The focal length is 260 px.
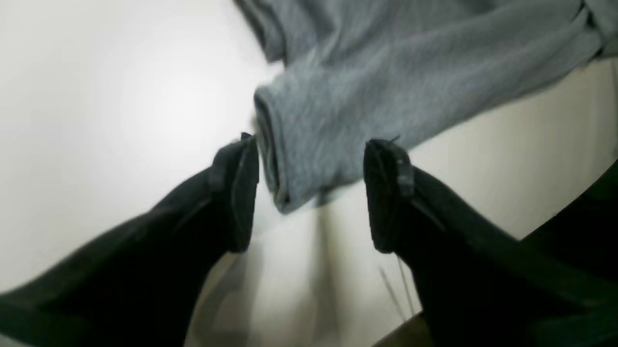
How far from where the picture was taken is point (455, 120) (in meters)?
0.212

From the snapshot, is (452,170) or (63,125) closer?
(63,125)

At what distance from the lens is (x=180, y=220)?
0.067 metres

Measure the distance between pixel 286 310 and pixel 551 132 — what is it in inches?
11.78

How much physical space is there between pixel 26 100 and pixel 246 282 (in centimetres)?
14.9

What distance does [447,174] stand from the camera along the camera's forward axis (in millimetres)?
215

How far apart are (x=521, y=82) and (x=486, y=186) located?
4.00 inches

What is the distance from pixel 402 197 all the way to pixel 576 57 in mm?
335

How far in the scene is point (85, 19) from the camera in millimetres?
133

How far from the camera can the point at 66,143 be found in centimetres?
13.2

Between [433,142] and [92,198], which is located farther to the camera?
[433,142]

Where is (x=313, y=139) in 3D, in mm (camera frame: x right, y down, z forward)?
(-1, -22, 155)

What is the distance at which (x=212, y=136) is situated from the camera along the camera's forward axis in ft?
0.507

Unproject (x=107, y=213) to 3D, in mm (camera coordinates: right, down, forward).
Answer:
(-110, 20, 138)

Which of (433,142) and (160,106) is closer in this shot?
(160,106)

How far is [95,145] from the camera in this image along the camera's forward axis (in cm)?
13.6

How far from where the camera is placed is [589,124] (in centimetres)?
27.9

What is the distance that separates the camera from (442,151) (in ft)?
0.701

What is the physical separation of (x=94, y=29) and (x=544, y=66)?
0.353 metres

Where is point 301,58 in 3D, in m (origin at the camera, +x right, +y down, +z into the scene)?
(-0.008, -0.075, 0.166)
